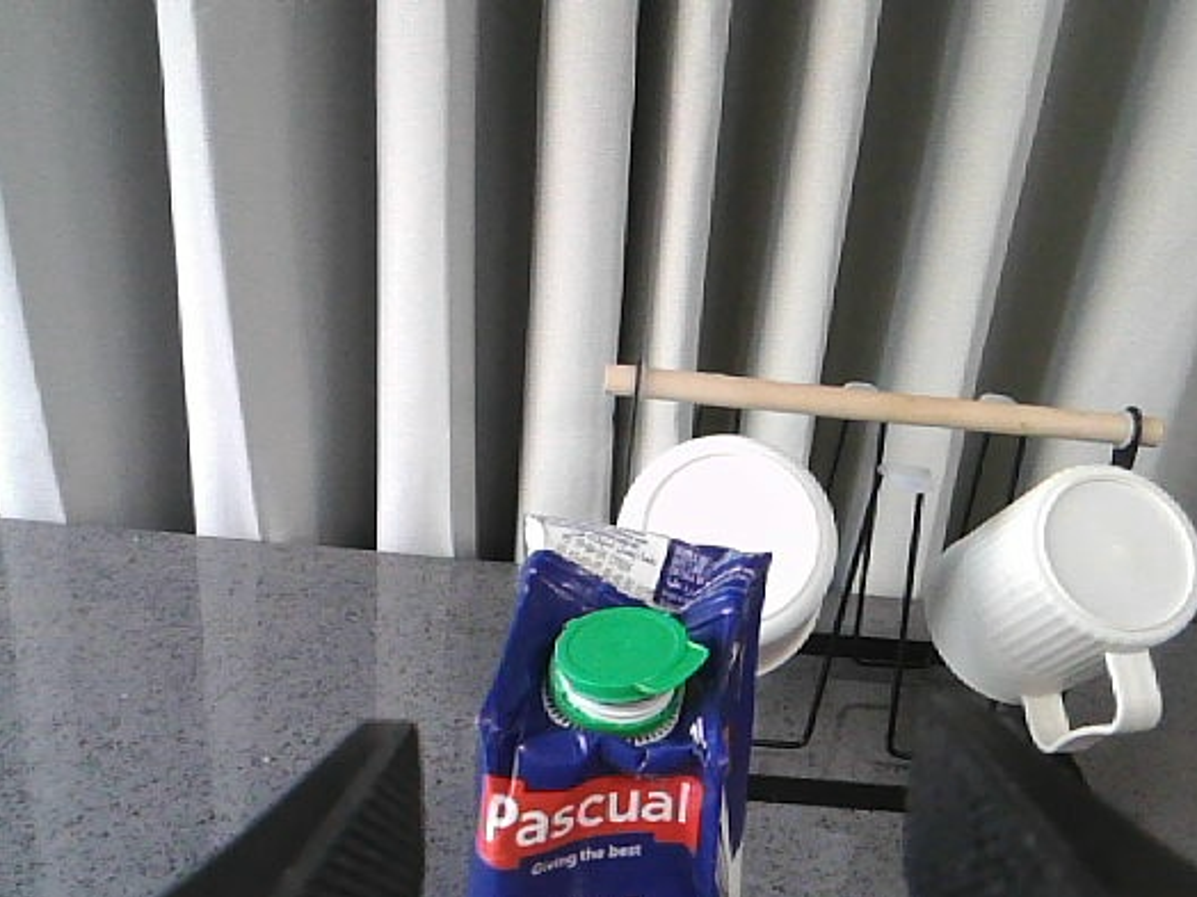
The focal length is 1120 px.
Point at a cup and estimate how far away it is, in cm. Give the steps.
Position in the image: (1086, 571)
Edge pixels: (1008, 508), (1157, 719)
Size in pixels = √((1157 − 1008)² + (719 − 508)²) = 258 px
Actual size ≈ 9.6 cm
Distance = focal length × actual size ÷ size in pixels = 1120 × 9.6 ÷ 258 = 41.7 cm
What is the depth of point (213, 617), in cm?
59.3
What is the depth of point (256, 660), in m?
0.56
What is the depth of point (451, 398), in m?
0.64
